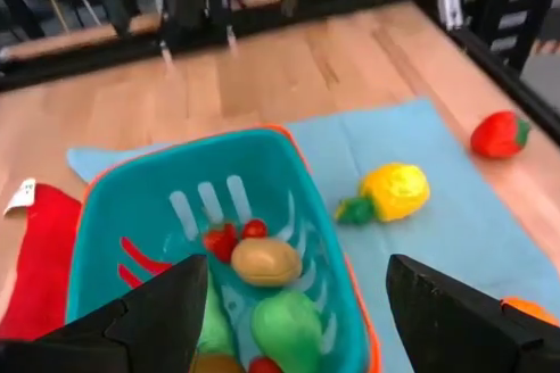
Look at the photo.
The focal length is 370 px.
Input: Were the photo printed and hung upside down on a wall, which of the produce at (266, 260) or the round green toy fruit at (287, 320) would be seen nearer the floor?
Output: The produce
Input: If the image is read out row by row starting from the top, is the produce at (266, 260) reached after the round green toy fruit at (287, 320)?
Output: No
